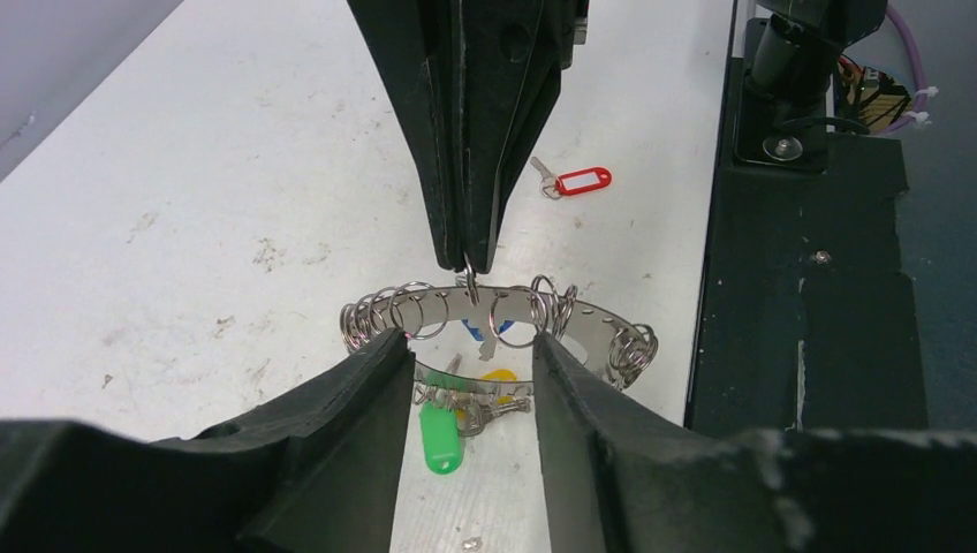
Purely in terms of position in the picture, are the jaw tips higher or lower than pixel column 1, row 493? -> The jaw tips are higher in the picture.
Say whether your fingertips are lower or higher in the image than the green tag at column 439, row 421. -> In the image, the fingertips appear higher than the green tag at column 439, row 421.
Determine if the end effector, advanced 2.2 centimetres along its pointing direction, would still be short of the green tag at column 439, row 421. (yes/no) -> yes
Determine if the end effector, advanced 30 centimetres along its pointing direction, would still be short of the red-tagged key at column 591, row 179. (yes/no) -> no
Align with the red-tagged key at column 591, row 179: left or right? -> To center on the red-tagged key at column 591, row 179, the arm must translate right.
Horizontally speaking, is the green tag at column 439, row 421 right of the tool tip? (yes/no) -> no
